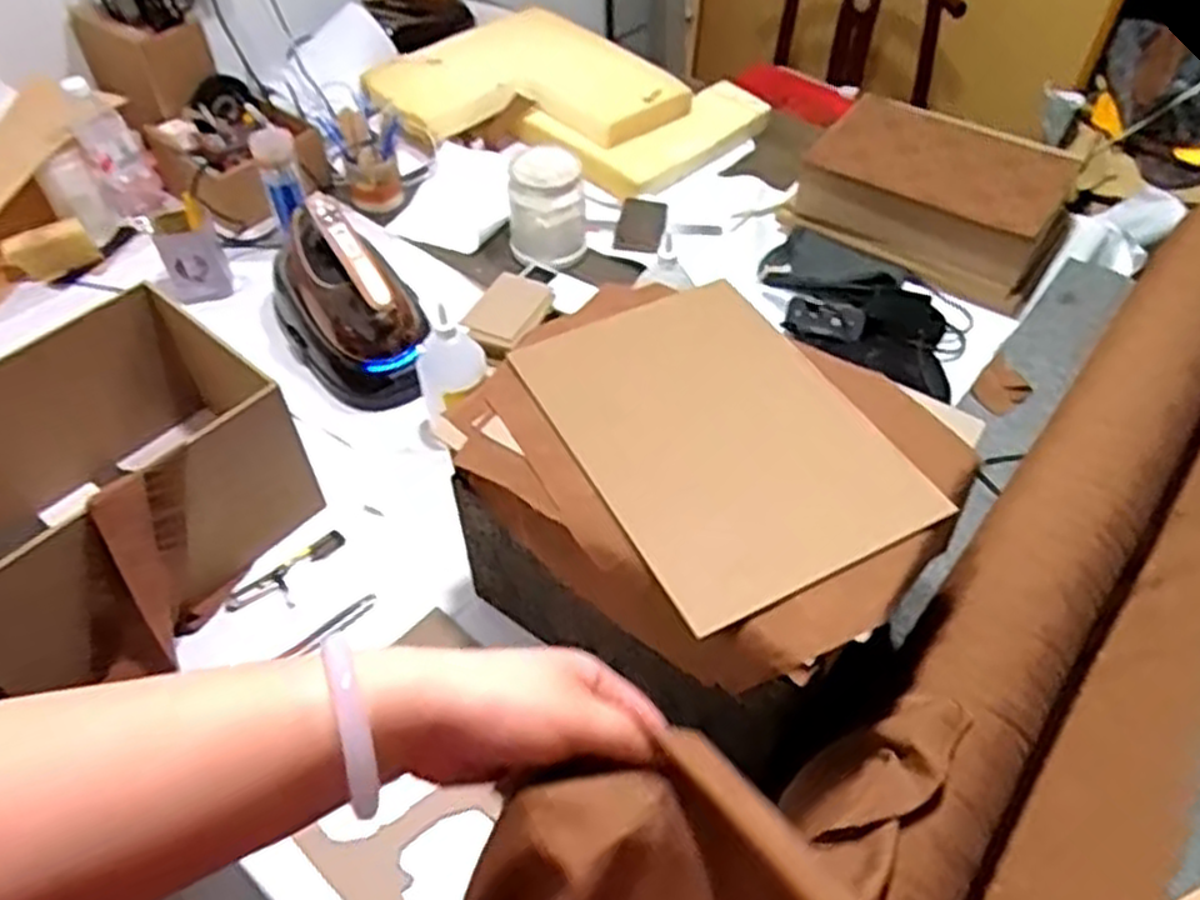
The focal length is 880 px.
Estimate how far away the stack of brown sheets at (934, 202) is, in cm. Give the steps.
Edge pixels: (811, 147), (1059, 245)
Physical span ≈ 40.6 cm
Span in pixels = √((1059 - 811)² + (245 - 147)²) = 267 px
Distance = focal length × physical span / span in pixels = 880 × 40.6 / 267 = 133.8 cm
